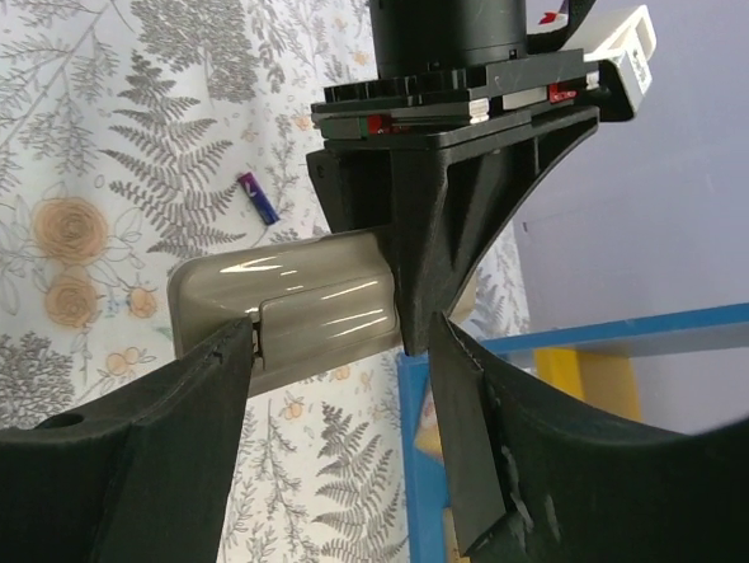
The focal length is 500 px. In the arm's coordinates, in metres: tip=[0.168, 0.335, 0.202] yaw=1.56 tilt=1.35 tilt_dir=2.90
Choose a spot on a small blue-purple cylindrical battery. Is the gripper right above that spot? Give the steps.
Small blue-purple cylindrical battery: at (246, 181)
Spot straight below the gripper: (306, 335)
Error right in the picture ~ 0.075 m, after correcting for the viewing angle (in raw pixels, the point is left of the landing spot)
Error up in the picture ~ 0.156 m
Picture right, in the arm's axes = (cos(yaw), sin(yaw)) = (cos(1.56), sin(1.56)) = (0.011, 1.000)
Picture up, in the arm's axes = (-sin(yaw), cos(yaw)) = (-1.000, 0.011)
Move = error right * picture right + error up * picture up = 0.075 * (0.011, 1.000) + 0.156 * (-1.000, 0.011) = (-0.155, 0.077) m
New position = tip + move = (0.168, 0.335) + (-0.155, 0.077) = (0.013, 0.412) m
Length of the move = sqrt((-0.155)**2 + 0.077**2) = 0.173 m
Lined up (within 0.02 m)? 0.173 >= 0.02, so no
